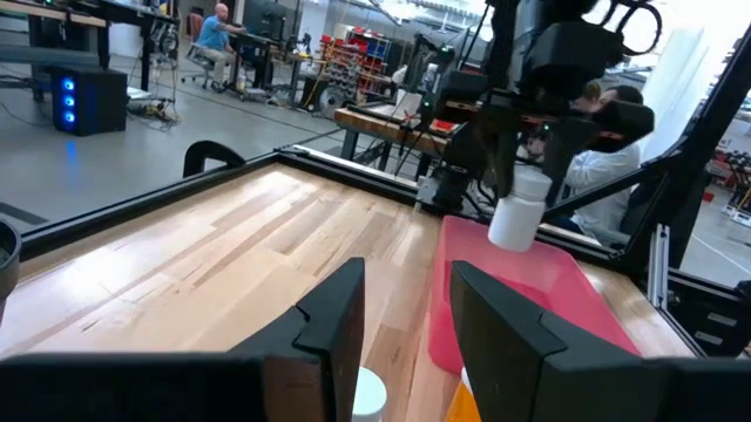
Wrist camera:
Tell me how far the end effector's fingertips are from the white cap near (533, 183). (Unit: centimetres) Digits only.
25.2
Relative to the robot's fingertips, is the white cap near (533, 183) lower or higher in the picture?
higher
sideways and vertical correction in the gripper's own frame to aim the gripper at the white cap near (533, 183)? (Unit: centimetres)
12.2 to the right / 3.1 down
